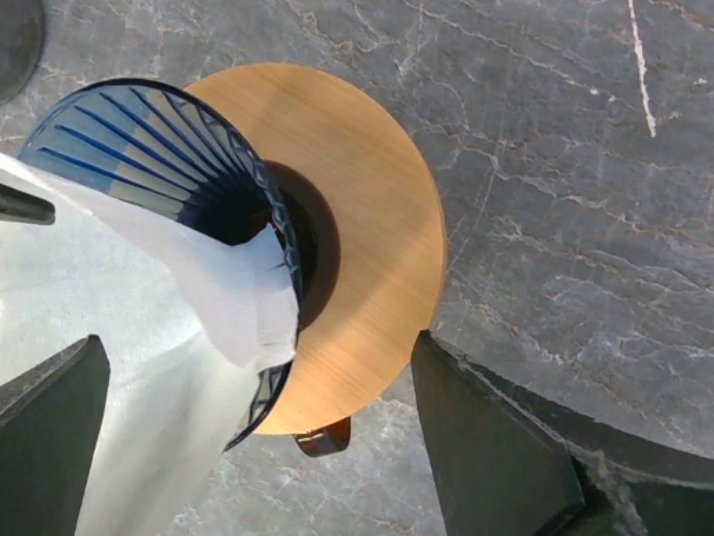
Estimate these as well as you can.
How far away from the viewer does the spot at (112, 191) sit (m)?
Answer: Depth: 0.167m.
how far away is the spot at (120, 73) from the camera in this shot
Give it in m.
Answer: 0.309m, roughly.
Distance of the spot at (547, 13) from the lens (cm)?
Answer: Around 25.7cm.
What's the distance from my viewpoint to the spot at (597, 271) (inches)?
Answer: Estimated at 10.1in.
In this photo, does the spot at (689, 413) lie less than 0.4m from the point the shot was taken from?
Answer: yes
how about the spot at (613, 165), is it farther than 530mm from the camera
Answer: no
